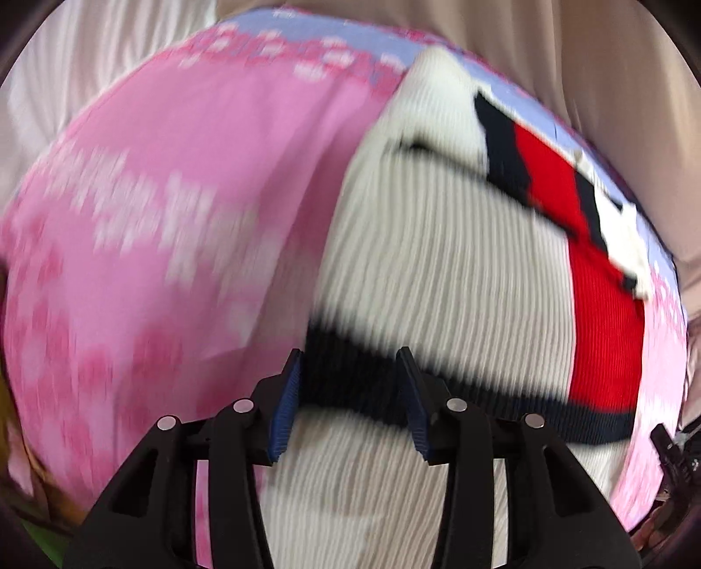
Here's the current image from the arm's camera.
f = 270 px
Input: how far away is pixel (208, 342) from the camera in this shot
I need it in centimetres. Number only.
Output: 12.0
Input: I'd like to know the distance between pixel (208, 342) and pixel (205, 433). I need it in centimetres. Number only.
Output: 6.1
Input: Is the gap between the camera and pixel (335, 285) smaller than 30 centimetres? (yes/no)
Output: yes
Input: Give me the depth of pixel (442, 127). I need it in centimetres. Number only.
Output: 19.2
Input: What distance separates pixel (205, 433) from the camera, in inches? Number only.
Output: 2.6
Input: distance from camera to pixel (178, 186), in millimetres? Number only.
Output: 144
